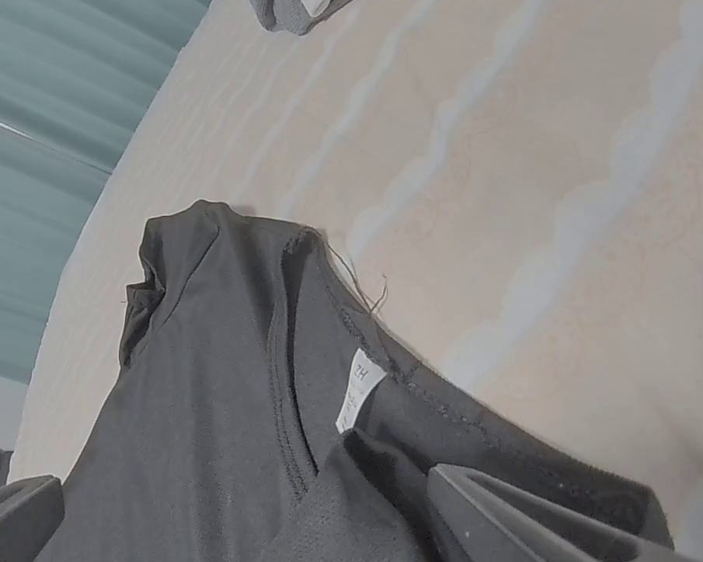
the point at [371, 283] depth (from camera): 6.7 in
the point at [154, 331] distance to camera: 11.9 in
camera depth of the point at [261, 344]: 8.0 in
point-to-point distance the point at [261, 344]–the point at [376, 74]: 6.5 in
the point at [435, 529] camera distance: 4.3 in
